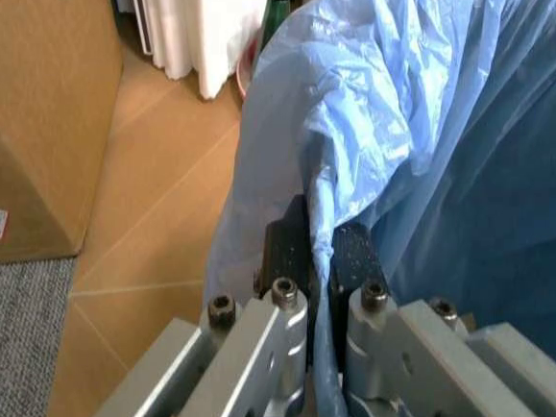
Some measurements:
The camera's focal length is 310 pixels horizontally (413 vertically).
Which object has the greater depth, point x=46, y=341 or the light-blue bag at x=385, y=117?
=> point x=46, y=341
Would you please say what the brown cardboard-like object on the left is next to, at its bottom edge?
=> A grey, carpet-like surface.
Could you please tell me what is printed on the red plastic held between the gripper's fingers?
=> The plastic is blue, with no visible print.
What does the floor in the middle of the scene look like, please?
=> It is an orange-brown floor with pale lines like those between tiles.
